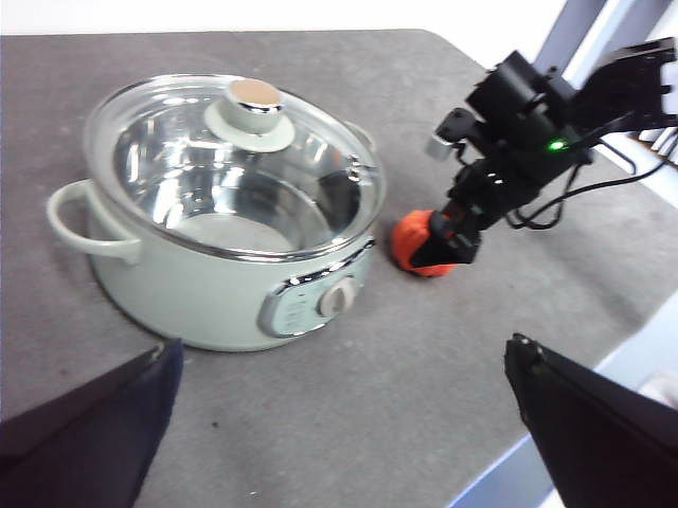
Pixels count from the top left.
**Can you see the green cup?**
No.

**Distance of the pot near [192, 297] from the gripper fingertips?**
The gap from the gripper tips to the pot near [192, 297] is around 25.6 centimeters.

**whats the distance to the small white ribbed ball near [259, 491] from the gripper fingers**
I can't see the small white ribbed ball here.

